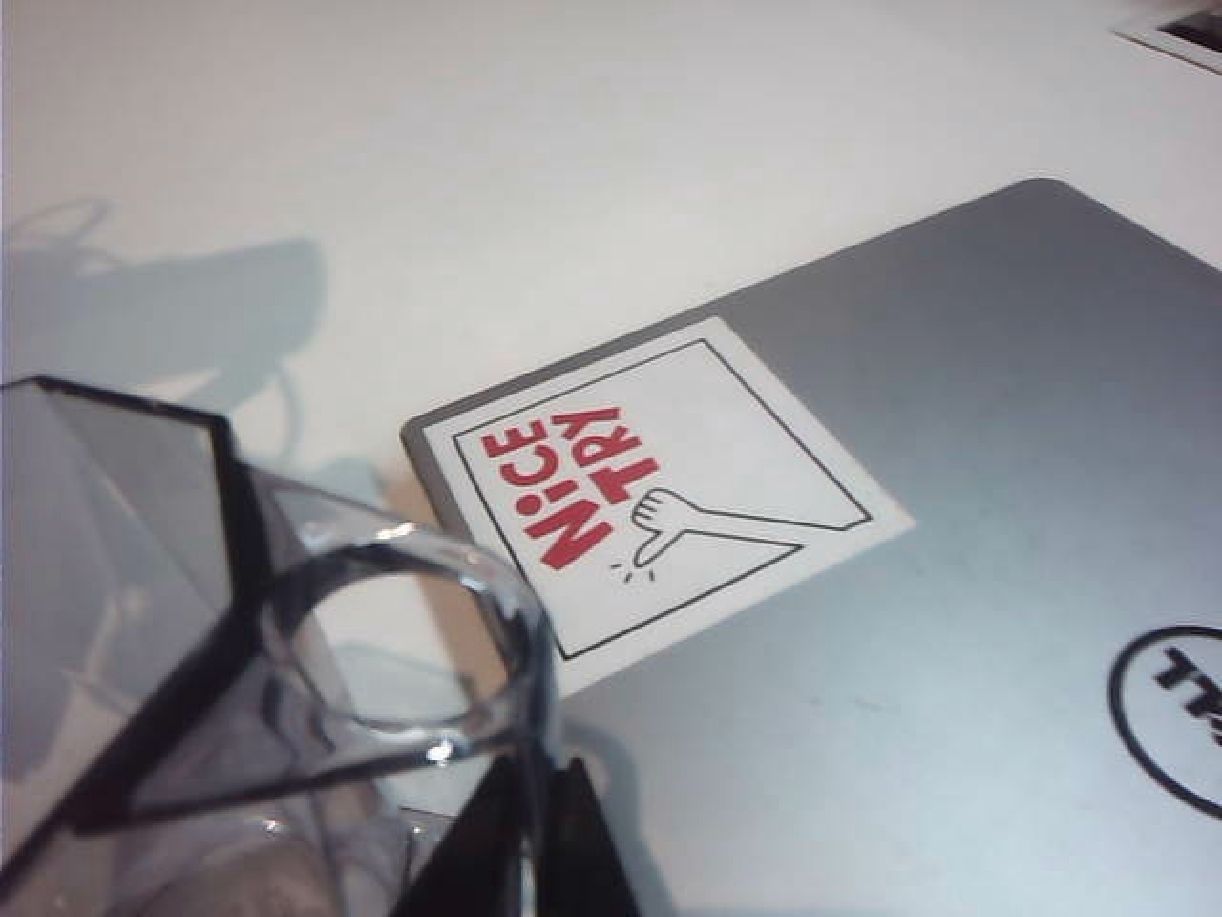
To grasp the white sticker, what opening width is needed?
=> Best guess: 0.08 m.
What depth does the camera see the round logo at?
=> Roughly 0.17 m from the viewpoint.
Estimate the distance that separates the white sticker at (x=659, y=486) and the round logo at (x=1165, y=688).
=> I get 0.11 m.
